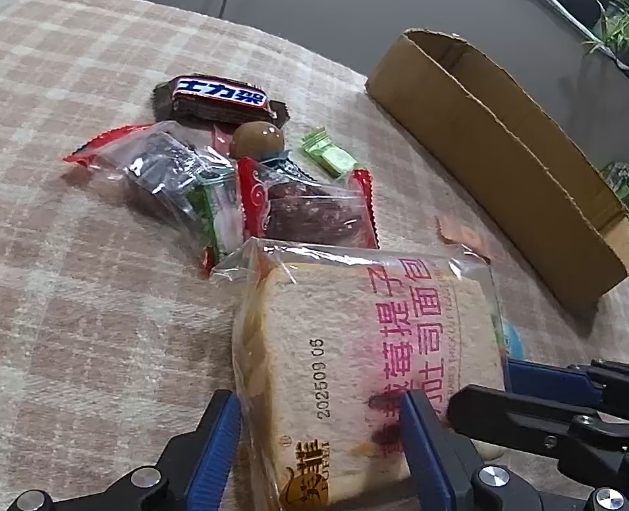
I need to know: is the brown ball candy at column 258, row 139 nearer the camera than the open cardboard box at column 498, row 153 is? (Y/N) Y
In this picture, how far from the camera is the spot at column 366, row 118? Depth: 29.2 centimeters.
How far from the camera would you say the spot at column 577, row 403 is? It's 14.2 centimeters away.
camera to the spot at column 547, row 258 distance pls It's about 26.9 centimeters away.
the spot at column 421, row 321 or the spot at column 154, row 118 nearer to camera The spot at column 421, row 321 is closest.
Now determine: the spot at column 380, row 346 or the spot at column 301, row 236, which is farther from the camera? The spot at column 301, row 236 is farther.
